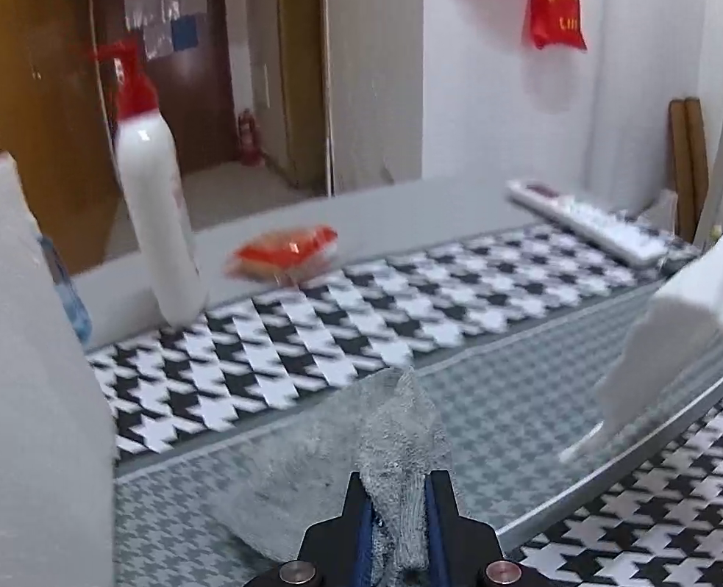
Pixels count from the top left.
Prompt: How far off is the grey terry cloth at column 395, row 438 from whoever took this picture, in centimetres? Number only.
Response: 12.0

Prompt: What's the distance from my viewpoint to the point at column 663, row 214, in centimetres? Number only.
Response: 172.9

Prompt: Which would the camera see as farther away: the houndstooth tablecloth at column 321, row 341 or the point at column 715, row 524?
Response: houndstooth tablecloth at column 321, row 341

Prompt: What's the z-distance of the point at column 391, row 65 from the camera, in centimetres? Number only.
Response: 137.9

